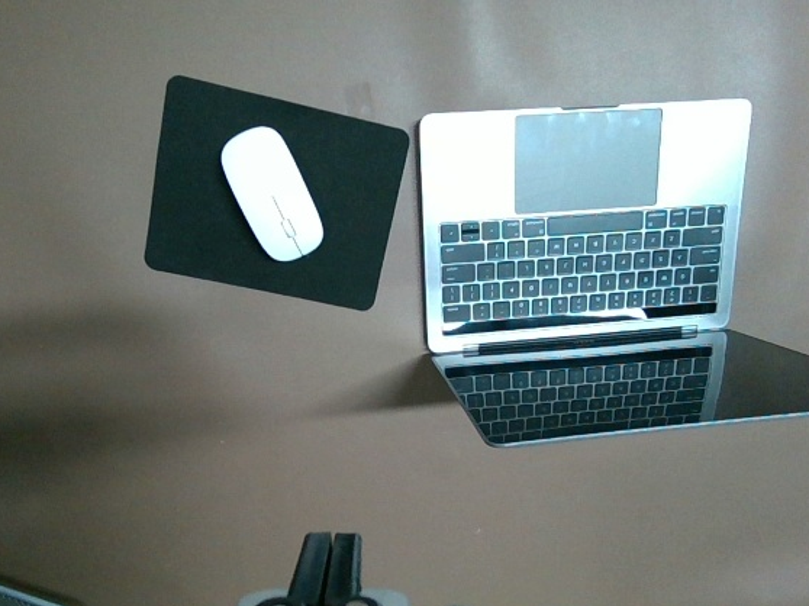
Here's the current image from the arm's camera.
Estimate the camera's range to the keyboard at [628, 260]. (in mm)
524 millimetres
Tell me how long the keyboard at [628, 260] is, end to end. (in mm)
271 millimetres
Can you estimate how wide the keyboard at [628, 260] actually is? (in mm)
91 millimetres
